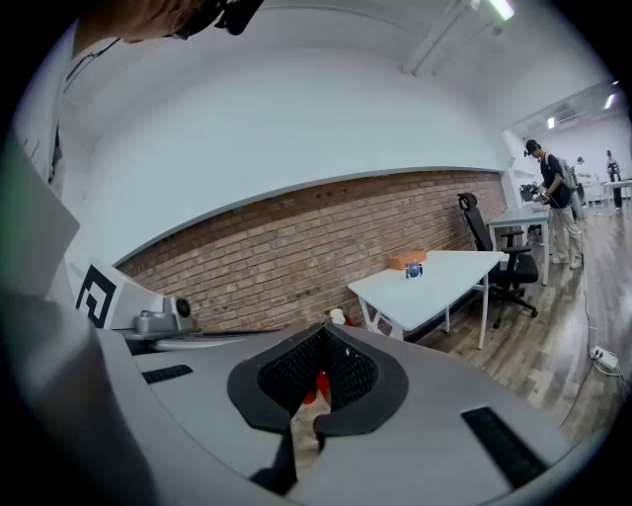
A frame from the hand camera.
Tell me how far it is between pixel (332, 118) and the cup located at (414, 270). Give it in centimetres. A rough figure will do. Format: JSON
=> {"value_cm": 107}
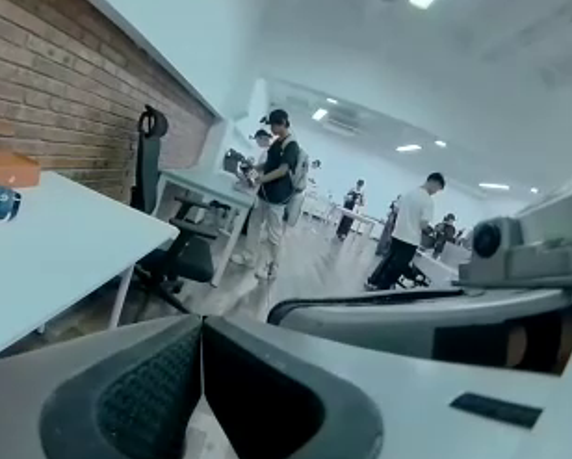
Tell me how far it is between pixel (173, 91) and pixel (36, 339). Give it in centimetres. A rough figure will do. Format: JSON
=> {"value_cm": 174}
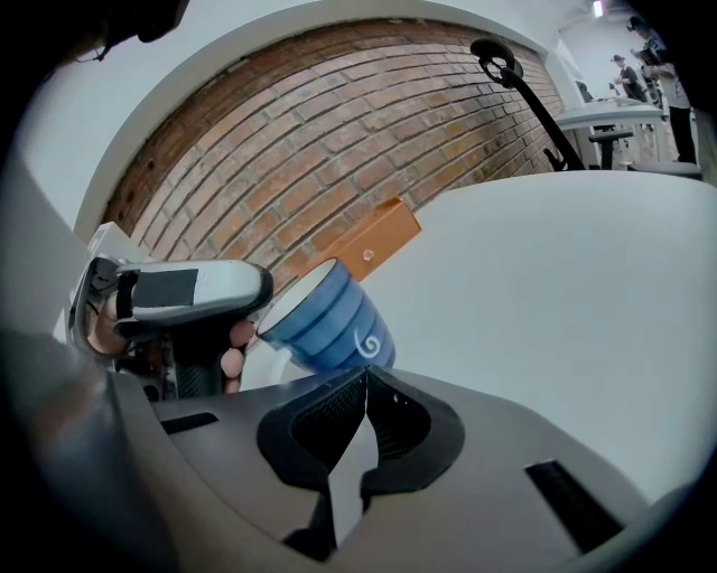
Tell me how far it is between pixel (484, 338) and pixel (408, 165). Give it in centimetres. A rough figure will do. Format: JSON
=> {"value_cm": 48}
